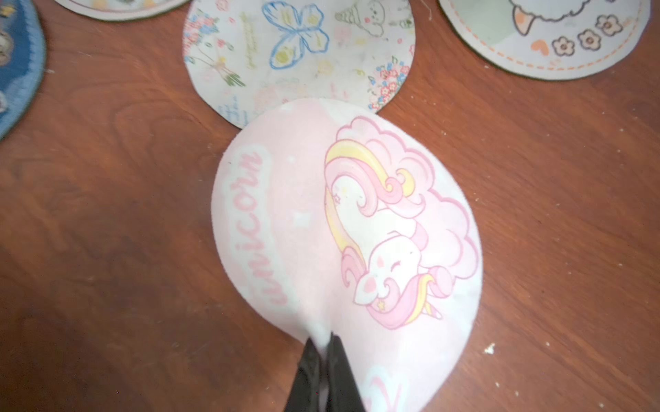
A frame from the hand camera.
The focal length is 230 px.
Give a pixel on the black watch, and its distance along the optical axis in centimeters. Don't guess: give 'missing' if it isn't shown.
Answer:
missing
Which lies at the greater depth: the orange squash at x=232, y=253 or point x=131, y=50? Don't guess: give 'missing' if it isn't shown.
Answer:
missing
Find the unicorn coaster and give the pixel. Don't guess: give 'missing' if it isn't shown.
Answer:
x=358, y=232
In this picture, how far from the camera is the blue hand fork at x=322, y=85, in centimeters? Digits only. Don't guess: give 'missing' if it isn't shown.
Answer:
missing
